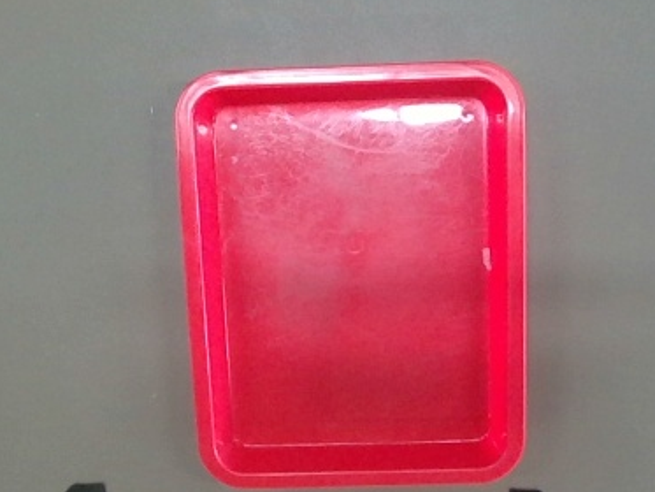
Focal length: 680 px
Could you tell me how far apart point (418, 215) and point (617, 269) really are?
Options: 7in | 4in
7in
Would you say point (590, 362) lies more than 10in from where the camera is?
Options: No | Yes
Yes
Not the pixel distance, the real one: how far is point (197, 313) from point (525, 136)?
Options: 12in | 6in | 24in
12in
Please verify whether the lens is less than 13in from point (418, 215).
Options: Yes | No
No
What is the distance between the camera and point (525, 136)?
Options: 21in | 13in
21in
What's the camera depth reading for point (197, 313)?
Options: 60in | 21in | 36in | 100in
21in
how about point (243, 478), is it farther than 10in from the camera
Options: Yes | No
Yes
